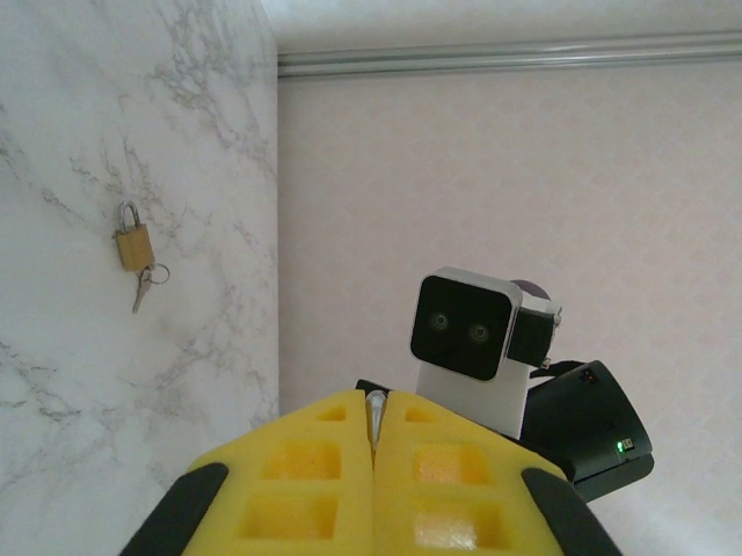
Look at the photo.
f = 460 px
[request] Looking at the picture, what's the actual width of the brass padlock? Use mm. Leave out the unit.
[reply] 21
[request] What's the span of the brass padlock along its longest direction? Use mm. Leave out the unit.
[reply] 44
